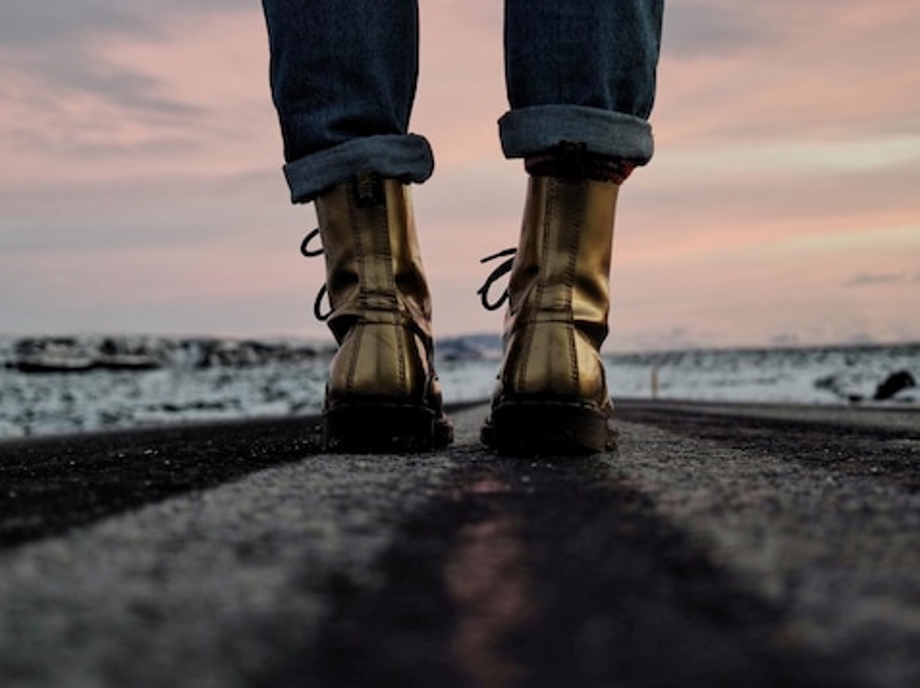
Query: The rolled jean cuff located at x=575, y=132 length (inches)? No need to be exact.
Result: ~5in
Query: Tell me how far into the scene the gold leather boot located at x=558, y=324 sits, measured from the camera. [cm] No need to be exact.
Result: ~127cm
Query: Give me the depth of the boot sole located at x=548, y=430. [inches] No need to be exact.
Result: ~48in
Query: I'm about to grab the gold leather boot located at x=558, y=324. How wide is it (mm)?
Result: ~96mm
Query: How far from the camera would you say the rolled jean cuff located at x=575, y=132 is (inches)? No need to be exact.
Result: ~50in
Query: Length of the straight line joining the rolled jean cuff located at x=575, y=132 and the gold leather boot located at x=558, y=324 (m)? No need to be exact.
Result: ~0.15m
